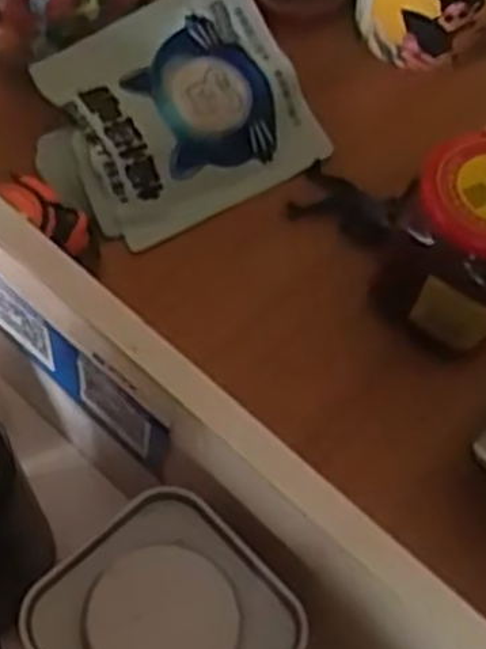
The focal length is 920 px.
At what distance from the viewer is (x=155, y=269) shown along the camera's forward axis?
533 mm

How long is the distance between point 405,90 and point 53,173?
0.24 meters

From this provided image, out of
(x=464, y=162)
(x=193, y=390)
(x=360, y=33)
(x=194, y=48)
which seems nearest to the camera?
(x=193, y=390)

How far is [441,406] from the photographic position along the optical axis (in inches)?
19.60

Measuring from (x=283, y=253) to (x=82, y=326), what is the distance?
209 millimetres

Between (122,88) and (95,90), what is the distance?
0.052ft

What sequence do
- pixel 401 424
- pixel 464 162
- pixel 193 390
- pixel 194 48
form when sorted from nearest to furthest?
pixel 193 390
pixel 464 162
pixel 401 424
pixel 194 48

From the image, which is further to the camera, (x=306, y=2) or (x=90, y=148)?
(x=306, y=2)

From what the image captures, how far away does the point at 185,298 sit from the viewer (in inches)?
20.64

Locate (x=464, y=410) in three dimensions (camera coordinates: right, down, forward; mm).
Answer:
(116, 46, 495)

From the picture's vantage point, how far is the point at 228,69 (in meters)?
0.54

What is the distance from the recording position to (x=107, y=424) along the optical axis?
16.39 inches

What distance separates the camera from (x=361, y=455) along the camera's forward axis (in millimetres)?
492

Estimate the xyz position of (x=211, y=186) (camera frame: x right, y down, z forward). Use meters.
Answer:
(-0.019, -0.081, 0.549)

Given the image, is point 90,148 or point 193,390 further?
point 90,148

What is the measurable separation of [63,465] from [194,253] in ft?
0.47

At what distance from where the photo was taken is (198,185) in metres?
0.55

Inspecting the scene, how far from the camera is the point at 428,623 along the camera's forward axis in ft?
1.02

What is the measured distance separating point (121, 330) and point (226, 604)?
0.11m

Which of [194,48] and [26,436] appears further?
[194,48]

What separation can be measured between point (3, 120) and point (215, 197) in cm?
14.3

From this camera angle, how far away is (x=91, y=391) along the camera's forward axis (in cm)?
39.4

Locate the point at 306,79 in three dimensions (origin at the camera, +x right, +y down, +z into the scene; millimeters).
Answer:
(40, -158, 613)
